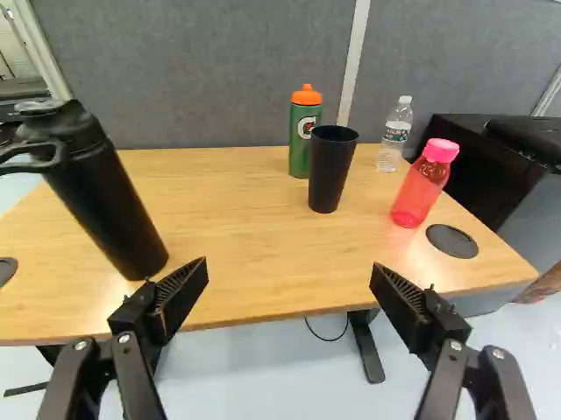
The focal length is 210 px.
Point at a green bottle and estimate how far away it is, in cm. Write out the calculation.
Position in the image: (300, 141)
Endpoints: (300, 177), (308, 84)
Size in pixels = sqrt((308 - 300)^2 + (177 - 84)^2) = 93 px
Physical size ≈ 22.1 cm
Depth = focal length * physical size / size in pixels = 210 * 22.1 / 93 = 49.9 cm
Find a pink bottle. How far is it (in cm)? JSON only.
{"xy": [423, 185], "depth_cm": 38.1}
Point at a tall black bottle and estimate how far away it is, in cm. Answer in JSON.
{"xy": [105, 202], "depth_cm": 23.5}
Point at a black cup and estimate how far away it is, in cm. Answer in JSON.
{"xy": [331, 171], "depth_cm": 39.8}
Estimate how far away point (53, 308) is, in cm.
29.7
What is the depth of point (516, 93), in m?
0.767
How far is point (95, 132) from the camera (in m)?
0.206
